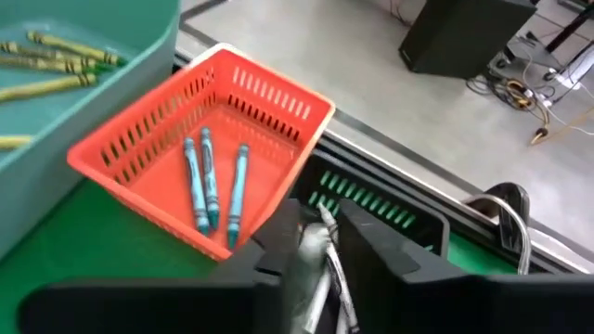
Q1. For someone facing the lens head-on, which arm, left or right, could reach the yellow crayon at x=40, y=88 without crossing their body?
a. right
b. left
A1. a

Q2. If you pull the teal bin at x=126, y=27 toward the centre of the photo, on which side of it are you, left or right?
a. left
b. right
A2. b

